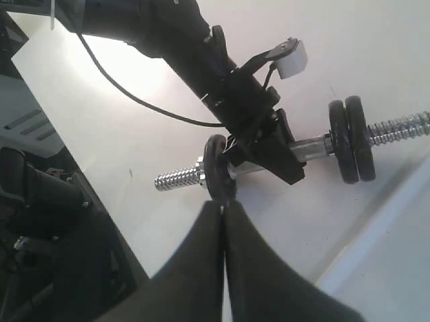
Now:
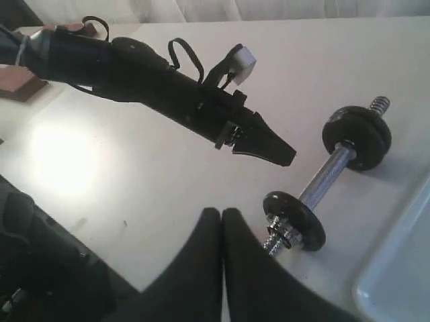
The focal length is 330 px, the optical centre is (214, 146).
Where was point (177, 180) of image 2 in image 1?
[187, 133]
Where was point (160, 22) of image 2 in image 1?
out of view
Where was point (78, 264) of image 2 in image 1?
[83, 211]
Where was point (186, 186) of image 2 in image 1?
[196, 142]
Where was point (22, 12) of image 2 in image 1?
out of view
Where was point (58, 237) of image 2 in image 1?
[59, 186]
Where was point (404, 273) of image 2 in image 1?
out of view
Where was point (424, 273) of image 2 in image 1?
out of view
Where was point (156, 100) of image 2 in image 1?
moved
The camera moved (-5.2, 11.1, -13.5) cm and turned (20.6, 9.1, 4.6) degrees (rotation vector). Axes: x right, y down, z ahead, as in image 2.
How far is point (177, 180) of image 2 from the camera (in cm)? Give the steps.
Same point in image 1: (187, 133)
Lens distortion: small
Without the rotation = (187, 133) rotated by (-20.6, -9.1, -4.6) degrees = (134, 262)
Parallax in y = 262 − 180 = 82 px
Pixels from centre = 262 − 146 = 116 px
Depth = (focal length × move down − pixels from centre × move ahead) ÷ parallax = (330 × 11.1 − 116 × (-13.5)) ÷ 82 = (3663 − (-1566)) ÷ 82 = 5229 ÷ 82 = 63.8 cm
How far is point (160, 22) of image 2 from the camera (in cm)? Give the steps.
Same point in image 1: out of view, so can't triangulate
Depth ≈ 136.2 cm
